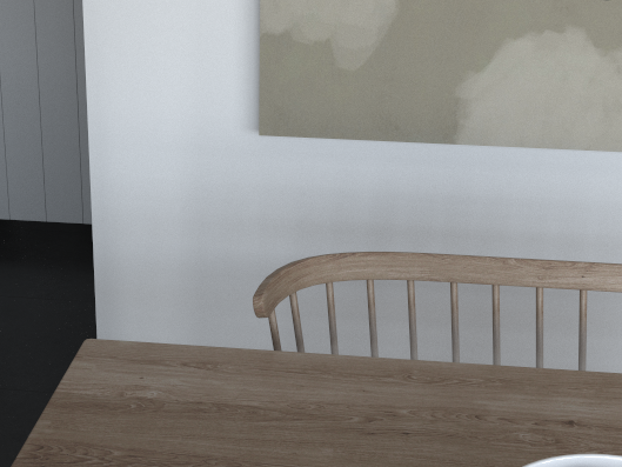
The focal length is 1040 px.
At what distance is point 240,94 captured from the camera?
2665 mm

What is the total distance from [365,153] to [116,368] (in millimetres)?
1186

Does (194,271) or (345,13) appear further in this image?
(194,271)

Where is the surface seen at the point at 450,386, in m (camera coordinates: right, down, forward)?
(0.22, 0.24, 1.67)

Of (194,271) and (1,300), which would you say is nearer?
(194,271)

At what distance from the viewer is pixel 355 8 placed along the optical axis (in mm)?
2494

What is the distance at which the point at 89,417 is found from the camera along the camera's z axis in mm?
1565

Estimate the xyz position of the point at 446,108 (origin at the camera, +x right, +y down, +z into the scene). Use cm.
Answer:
(34, -31, 258)

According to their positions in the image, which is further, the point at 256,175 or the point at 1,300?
the point at 1,300

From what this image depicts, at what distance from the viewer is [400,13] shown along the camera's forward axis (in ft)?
8.17

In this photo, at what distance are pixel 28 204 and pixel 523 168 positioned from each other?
2.25 meters

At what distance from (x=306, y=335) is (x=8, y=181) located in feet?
5.83

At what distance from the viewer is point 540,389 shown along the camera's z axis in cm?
167

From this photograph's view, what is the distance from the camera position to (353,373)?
170cm

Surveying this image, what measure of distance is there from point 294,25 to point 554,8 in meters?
0.63

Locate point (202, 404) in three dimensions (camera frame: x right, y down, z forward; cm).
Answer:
(-16, 26, 160)

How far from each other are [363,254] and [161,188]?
97 centimetres

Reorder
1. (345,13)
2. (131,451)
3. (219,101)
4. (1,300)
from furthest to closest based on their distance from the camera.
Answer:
1. (1,300)
2. (219,101)
3. (345,13)
4. (131,451)

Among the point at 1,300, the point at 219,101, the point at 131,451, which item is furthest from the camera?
the point at 1,300

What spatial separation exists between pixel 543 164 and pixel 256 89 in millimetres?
761

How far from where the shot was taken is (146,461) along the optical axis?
1.47m

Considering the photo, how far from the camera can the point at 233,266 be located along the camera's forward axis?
2.86 metres

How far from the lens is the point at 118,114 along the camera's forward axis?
2714 mm
